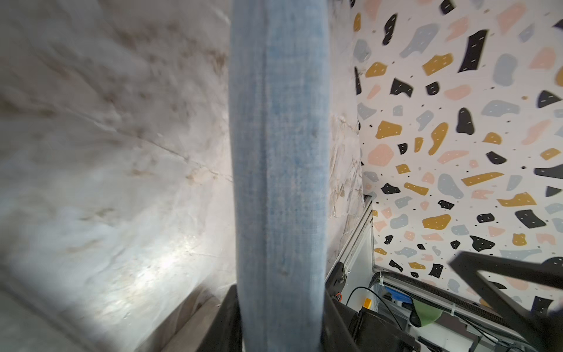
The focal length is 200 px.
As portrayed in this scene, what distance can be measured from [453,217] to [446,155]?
14.7 cm

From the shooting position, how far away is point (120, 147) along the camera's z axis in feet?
0.429

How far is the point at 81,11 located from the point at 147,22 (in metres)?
0.033

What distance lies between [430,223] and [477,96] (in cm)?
28.2

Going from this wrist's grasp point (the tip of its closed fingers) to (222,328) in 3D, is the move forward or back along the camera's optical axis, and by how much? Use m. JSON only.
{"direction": "back", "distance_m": 0.027}

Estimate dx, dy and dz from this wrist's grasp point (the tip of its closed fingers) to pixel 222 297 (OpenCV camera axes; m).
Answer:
(-0.059, 0.065, 0.114)

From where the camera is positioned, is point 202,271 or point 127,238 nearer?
point 127,238

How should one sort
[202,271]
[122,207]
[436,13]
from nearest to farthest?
[122,207]
[202,271]
[436,13]

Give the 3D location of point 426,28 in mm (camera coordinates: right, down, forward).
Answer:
(253, -243, 335)

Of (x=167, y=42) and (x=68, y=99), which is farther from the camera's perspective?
(x=167, y=42)

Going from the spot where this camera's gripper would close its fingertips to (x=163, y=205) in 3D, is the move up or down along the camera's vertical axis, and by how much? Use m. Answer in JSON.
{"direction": "up", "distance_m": 0.033}

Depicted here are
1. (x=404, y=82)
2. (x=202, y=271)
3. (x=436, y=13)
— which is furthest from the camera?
(x=404, y=82)

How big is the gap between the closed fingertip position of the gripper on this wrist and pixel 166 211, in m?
0.112

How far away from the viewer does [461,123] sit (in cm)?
37.0

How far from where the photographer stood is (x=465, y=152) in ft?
1.268

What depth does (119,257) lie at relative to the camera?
0.138m

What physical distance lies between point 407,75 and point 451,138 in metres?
0.146

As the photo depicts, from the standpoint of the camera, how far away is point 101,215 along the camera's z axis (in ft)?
0.418

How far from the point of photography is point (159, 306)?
0.162m

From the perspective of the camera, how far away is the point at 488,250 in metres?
0.443

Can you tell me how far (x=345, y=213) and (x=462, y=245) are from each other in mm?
308

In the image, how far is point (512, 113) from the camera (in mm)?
327

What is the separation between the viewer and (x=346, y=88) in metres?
0.362

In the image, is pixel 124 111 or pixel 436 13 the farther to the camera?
pixel 436 13

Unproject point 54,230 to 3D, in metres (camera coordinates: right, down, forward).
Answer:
(-0.129, 0.026, 0.113)

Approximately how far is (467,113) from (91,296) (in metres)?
0.554

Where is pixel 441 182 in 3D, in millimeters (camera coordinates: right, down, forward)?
(362, 2, 436)
